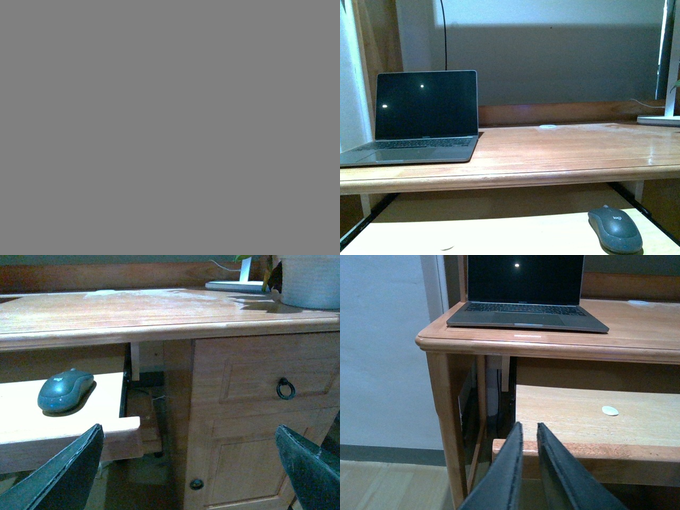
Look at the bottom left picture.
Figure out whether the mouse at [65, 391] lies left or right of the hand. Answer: Left.
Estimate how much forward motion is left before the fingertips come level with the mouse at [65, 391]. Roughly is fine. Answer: 0.15 meters.
